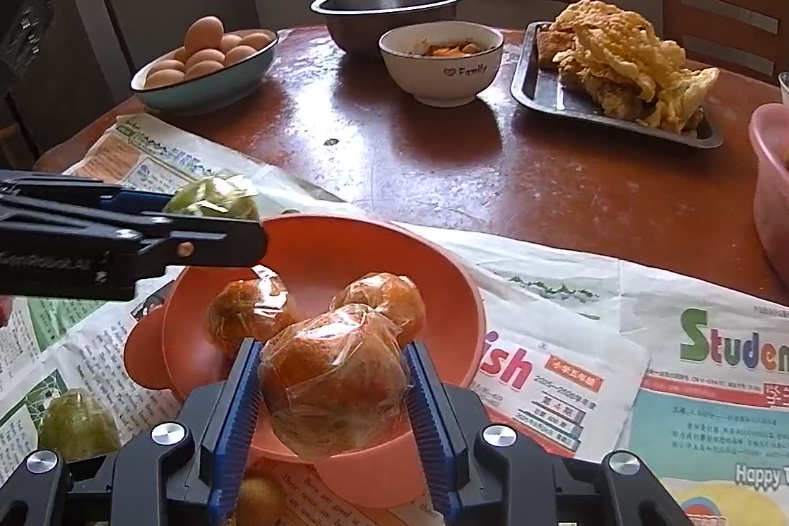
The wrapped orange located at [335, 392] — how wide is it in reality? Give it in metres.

0.04 m

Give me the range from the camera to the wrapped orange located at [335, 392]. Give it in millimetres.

96 mm

